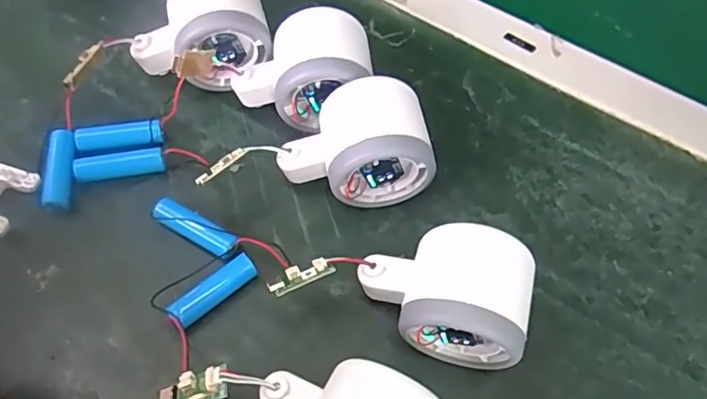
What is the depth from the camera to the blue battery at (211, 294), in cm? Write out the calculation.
Edge pixels: (175, 317), (251, 261)
Physical size across the line of sight ≈ 5.0 cm
Size in the image = sqrt((251 - 175)^2 + (317 - 261)^2) = 94 px
Focal length ≈ 570 px
Distance = focal length * physical size / size in the image = 570 * 5.0 / 94 = 30.3 cm
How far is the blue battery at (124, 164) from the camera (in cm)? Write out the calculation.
Edge pixels: (72, 172), (163, 158)
Physical size across the line of sight ≈ 5.4 cm
Size in the image = sqrt((163 - 72)^2 + (172 - 158)^2) = 92 px
Distance = focal length * physical size / size in the image = 570 * 5.4 / 92 = 33.5 cm
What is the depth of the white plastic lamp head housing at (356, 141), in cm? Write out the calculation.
Edge pixels: (275, 159), (435, 159)
Physical size across the line of sight ≈ 9.0 cm
Size in the image = 435 - 275 = 160 px
Distance = focal length * physical size / size in the image = 570 * 9.0 / 160 = 32.1 cm
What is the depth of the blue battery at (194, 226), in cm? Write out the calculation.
Edge pixels: (155, 205), (230, 248)
Physical size across the line of sight ≈ 4.8 cm
Size in the image = sqrt((230 - 155)^2 + (248 - 205)^2) = 86 px
Distance = focal length * physical size / size in the image = 570 * 4.8 / 86 = 31.8 cm
